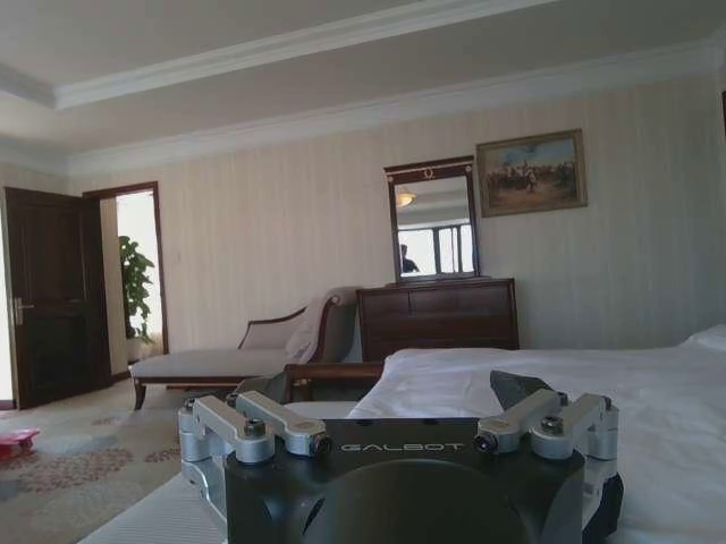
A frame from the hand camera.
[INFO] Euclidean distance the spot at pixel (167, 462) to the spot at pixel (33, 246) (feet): 9
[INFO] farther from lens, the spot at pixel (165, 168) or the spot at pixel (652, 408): spot at pixel (165, 168)
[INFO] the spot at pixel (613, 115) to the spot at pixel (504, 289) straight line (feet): 5
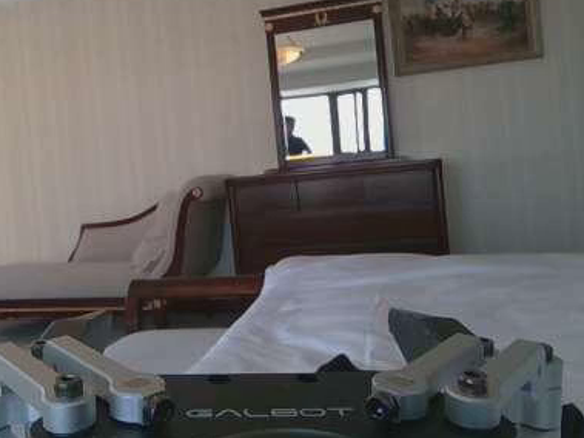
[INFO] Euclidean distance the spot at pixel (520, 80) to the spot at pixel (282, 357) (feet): 10
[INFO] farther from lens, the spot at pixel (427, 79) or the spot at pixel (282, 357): spot at pixel (427, 79)
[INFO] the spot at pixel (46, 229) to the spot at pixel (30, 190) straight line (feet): 1
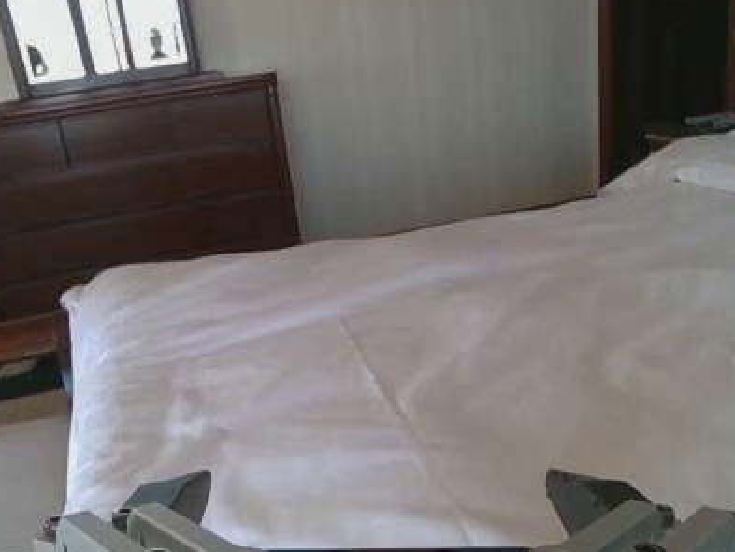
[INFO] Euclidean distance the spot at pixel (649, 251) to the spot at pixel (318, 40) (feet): 8
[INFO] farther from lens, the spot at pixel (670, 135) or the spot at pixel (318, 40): spot at pixel (318, 40)
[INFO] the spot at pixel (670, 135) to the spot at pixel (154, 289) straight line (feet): 5
